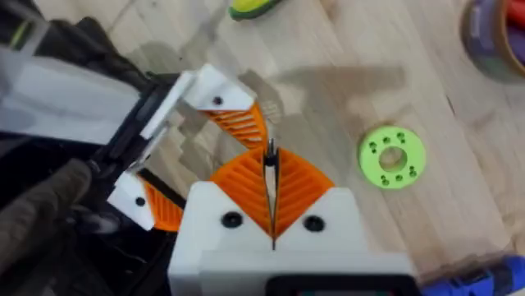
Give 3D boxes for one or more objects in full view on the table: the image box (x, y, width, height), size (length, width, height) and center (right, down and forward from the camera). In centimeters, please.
yellow green object: [358, 126, 68, 63], [8.8, 8.6, 2.1], [18.0, 1.2, 42.1] cm

